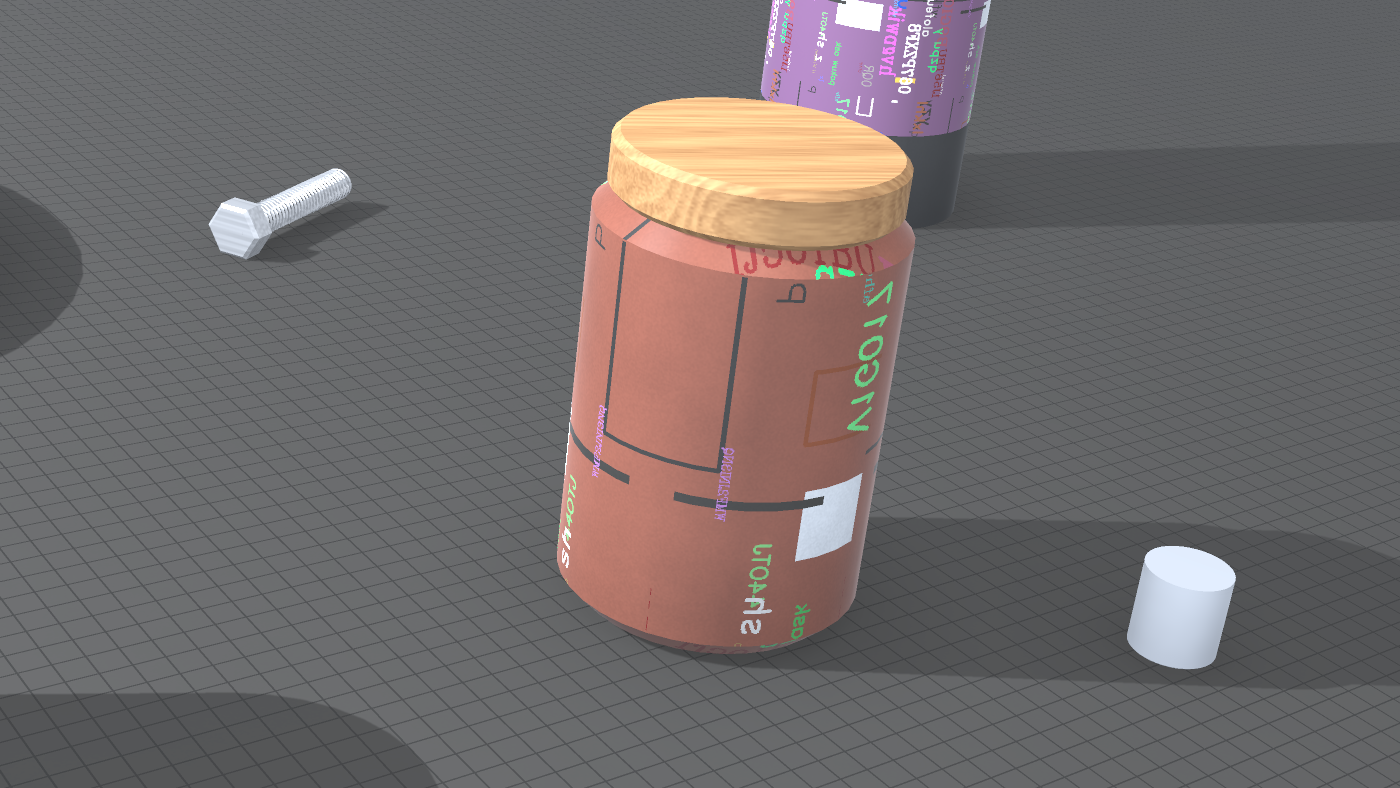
Give me the depth of the bolt at (x=259, y=220).
(a) 385 millimeters (b) 1402 millimeters (c) 735 millimeters (d) 202 millimeters
-> (c)
Quick one: the cap at (x=1180, y=607) or pixel (x=250, y=212), which is farther out from the camera?
(a) pixel (x=250, y=212) (b) the cap at (x=1180, y=607)
-> (a)
The jar at (x=733, y=371) is how far from the camera?
(a) 1853 millimeters (b) 255 millimeters (c) 957 millimeters (d) 494 millimeters
-> (d)
Which is more close to camera, pixel (x=343, y=348) or pixel (x=1291, y=65)?
(a) pixel (x=343, y=348) (b) pixel (x=1291, y=65)
-> (a)
For this photo, is pixel (x=561, y=458) or pixel (x=608, y=254) closer to the camera?
(a) pixel (x=561, y=458) (b) pixel (x=608, y=254)
-> (b)
Estimate the camera's range to pixel (x=858, y=379).
(a) 508 millimeters (b) 749 millimeters (c) 345 millimeters
-> (a)
Camera distance of pixel (x=935, y=67)?
(a) 821 millimeters (b) 1739 millimeters
-> (a)
What's the spatial distance between the cap at (x=1180, y=607) and the bolt at (x=259, y=220)?
(a) 196 millimeters (b) 360 millimeters
-> (b)
